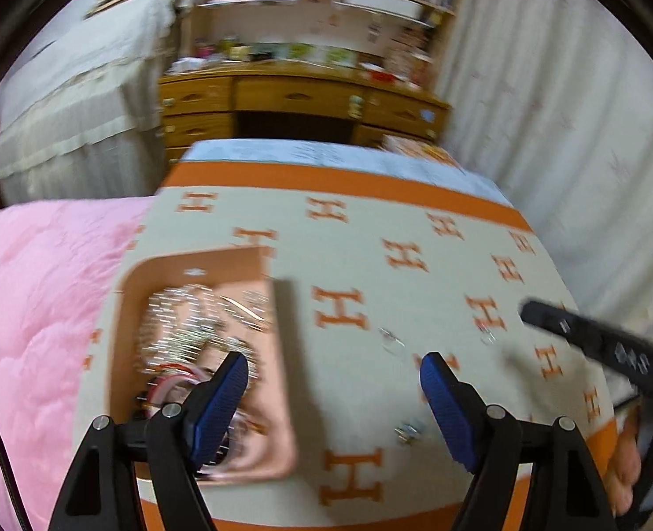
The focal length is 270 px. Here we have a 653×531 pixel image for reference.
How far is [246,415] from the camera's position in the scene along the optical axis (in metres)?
0.169

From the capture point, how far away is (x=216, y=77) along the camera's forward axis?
30.85 inches

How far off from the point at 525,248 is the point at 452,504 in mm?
415

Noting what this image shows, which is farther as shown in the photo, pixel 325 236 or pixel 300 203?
pixel 300 203

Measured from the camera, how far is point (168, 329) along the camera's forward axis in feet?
0.675

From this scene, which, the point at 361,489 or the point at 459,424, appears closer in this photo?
the point at 459,424

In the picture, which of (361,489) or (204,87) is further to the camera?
(204,87)

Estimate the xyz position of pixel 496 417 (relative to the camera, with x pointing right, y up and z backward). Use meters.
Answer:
(0.052, -0.045, -0.061)

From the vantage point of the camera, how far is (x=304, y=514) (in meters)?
0.128

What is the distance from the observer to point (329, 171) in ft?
1.372

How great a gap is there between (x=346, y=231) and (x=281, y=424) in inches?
8.92

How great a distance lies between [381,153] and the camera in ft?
1.663

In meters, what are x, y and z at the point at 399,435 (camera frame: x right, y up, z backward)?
(0.057, -0.132, -0.177)

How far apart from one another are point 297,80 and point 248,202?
77.8cm

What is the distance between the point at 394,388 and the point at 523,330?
0.648 ft

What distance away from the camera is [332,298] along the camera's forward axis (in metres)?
0.256

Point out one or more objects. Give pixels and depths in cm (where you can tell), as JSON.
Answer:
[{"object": "orange H-pattern blanket", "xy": [359, 233], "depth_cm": 32.5}, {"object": "open peach box", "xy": [209, 268], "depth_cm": 22.5}, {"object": "pink quilt", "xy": [38, 295]}, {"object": "white curtain", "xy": [575, 118]}]

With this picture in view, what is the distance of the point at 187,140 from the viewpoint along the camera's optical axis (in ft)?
3.190
